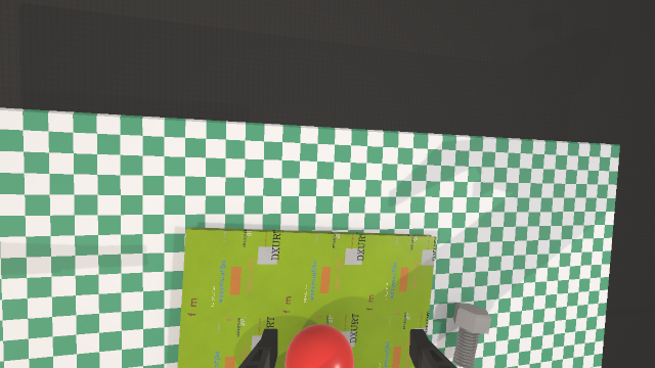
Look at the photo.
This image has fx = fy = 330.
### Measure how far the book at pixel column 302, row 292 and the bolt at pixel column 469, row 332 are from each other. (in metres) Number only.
0.174

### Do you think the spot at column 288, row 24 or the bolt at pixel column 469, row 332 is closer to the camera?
bolt at pixel column 469, row 332

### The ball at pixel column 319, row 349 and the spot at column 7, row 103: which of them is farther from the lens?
spot at column 7, row 103

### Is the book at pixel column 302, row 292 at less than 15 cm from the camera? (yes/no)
no

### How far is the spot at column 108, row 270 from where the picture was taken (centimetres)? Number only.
26.2

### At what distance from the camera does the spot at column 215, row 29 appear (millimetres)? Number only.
1130

